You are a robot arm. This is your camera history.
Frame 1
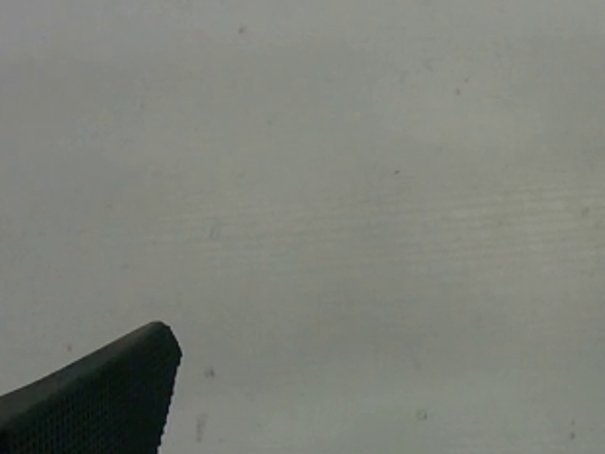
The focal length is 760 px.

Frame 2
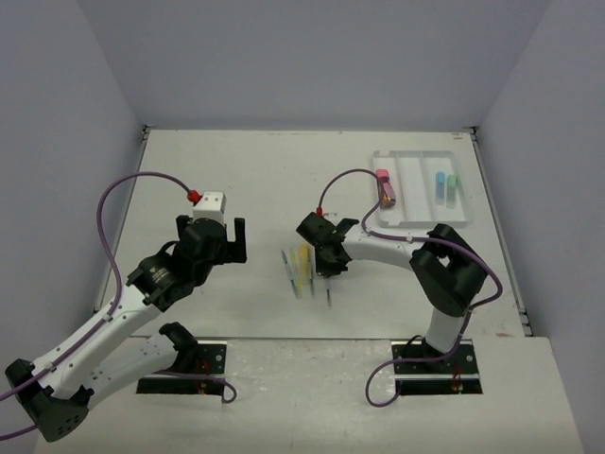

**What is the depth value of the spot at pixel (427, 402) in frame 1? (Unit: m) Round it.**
~0.32 metres

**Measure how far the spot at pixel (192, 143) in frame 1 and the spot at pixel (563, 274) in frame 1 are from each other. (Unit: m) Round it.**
~0.17 metres

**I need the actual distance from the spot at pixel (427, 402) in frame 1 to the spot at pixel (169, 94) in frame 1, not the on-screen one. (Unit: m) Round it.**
~0.18 metres

